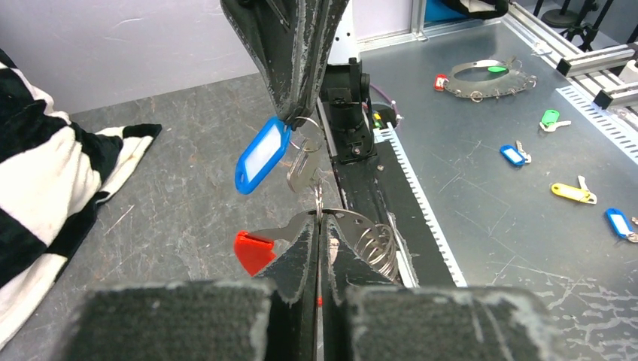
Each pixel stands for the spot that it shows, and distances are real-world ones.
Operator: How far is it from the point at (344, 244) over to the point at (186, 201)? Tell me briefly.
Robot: It's about 53.5 cm.
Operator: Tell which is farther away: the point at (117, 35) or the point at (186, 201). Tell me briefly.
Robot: Farther: the point at (117, 35)
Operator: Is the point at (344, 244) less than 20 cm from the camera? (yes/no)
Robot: Yes.
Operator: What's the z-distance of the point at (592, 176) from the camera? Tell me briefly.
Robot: Depth: 50.7 cm.
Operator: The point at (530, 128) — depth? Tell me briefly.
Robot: Roughly 58.6 cm.
